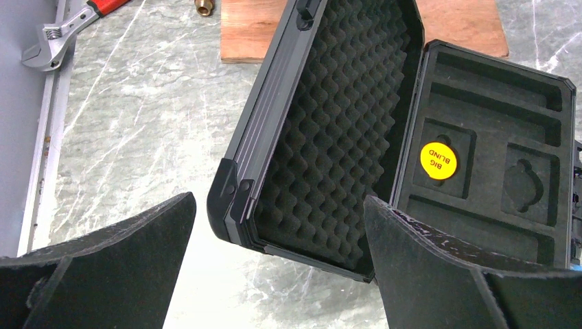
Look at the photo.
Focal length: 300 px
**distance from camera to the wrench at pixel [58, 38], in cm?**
41.8 centimeters

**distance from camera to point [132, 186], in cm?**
37.7 centimeters

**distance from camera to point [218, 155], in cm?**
39.3 centimeters

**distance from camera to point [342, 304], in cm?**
35.5 centimeters

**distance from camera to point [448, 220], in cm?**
35.6 centimeters

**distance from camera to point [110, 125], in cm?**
39.6 centimeters

